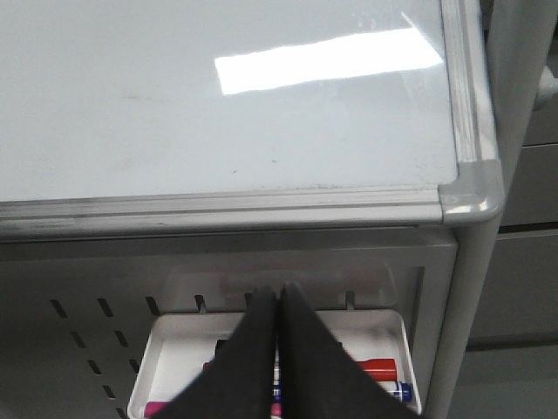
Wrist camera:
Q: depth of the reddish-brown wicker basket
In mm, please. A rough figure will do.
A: Not in frame
Q: Locate the matt grey plastic corner cap and estimate the distance from the camera (mm).
A: (472, 189), 229 mm
